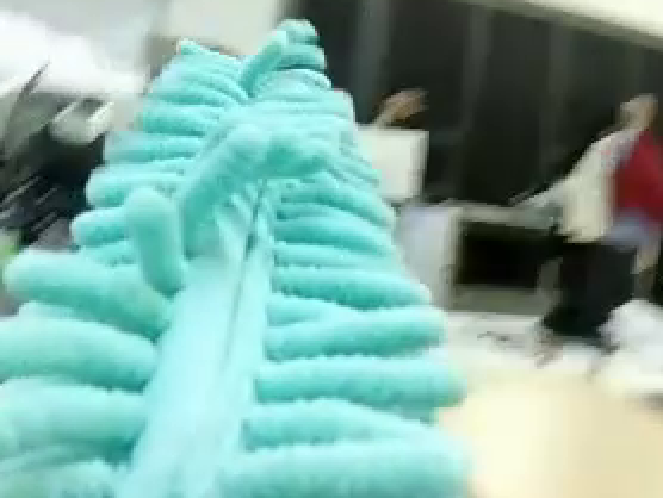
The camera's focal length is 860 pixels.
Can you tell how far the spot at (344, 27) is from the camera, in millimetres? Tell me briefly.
From the viewpoint of this photo, the spot at (344, 27) is 6707 millimetres away.

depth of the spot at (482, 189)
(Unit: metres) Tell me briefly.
Seen from the camera, the spot at (482, 189) lies at a depth of 7.315 metres.

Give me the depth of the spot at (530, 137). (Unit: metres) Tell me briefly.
Measured from the camera, the spot at (530, 137) is 7.273 metres away.

